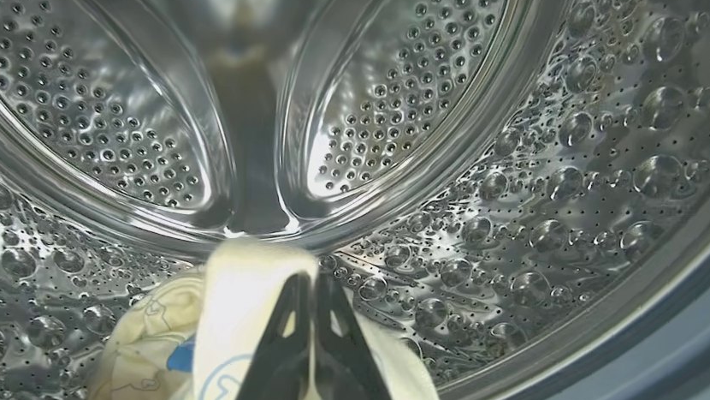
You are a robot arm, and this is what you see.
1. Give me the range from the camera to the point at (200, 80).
approx. 0.347 m
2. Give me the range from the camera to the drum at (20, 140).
approx. 0.345 m
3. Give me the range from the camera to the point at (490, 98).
approx. 0.419 m
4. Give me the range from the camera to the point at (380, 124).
approx. 0.432 m
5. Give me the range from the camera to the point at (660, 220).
approx. 0.265 m
